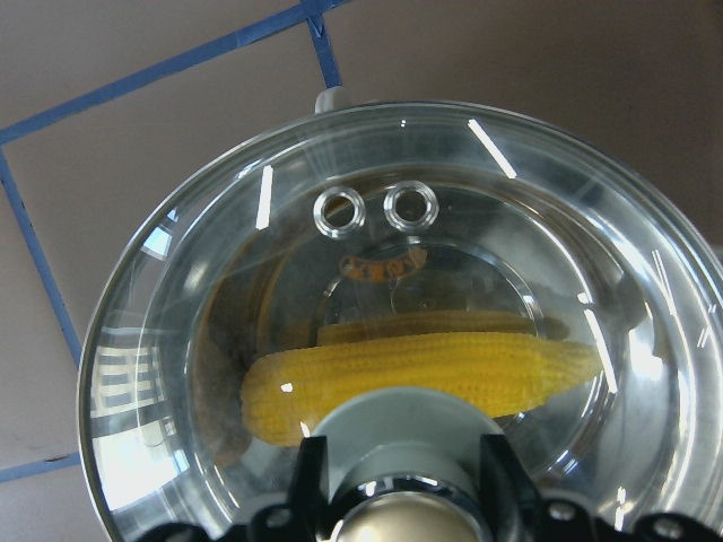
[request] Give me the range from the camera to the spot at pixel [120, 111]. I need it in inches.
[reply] Maybe 13.6 inches.
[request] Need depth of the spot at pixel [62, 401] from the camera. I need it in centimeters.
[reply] It's about 39.2 centimeters away.
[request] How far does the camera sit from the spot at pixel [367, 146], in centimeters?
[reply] 21.6 centimeters.
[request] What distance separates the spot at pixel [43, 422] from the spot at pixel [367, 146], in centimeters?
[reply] roughly 35.2 centimeters
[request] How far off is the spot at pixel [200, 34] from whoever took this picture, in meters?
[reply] Close to 0.330 meters.
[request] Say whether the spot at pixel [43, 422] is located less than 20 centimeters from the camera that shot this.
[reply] no
